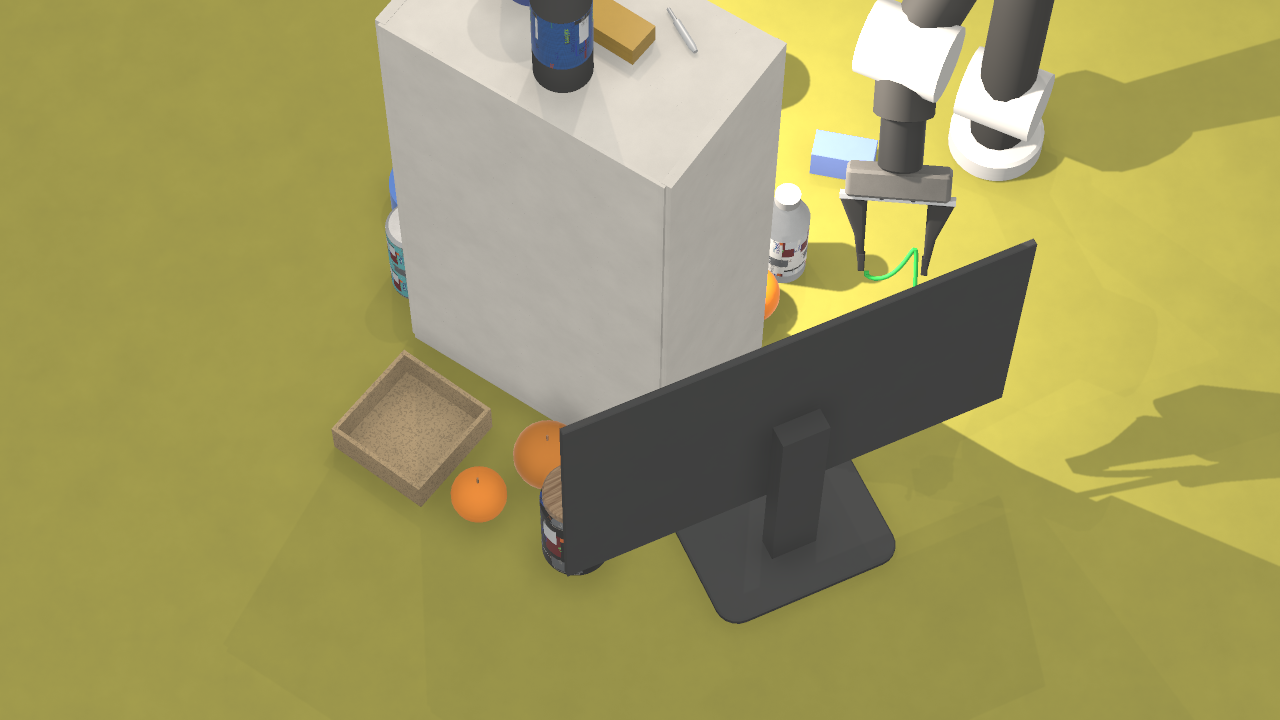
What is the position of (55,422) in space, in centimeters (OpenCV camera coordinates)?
(-67.1, 7.2, 344.6)

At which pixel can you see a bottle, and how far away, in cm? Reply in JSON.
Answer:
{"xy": [788, 234], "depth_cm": 344.9}

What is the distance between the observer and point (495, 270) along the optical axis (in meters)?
3.23

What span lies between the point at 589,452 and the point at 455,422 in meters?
0.48

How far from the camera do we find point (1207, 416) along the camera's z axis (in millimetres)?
3458

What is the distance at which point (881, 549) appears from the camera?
3.36 metres

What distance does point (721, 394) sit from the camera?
3.02m

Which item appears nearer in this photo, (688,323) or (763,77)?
(763,77)

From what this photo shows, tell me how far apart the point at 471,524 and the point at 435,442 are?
112 mm

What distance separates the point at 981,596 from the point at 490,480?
56.2 centimetres

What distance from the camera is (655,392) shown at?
2.96m

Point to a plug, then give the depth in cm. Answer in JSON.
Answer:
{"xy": [683, 32], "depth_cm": 295.0}

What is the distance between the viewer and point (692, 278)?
121.61 inches

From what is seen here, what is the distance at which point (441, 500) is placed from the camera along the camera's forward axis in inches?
133.87

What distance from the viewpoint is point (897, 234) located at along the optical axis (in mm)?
3577

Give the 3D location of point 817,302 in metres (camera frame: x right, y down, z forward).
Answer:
(0.209, -0.068, 3.530)

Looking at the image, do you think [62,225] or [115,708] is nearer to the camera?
[115,708]

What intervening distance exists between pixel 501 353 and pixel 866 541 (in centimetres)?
46.2

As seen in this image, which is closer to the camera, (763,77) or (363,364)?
(763,77)
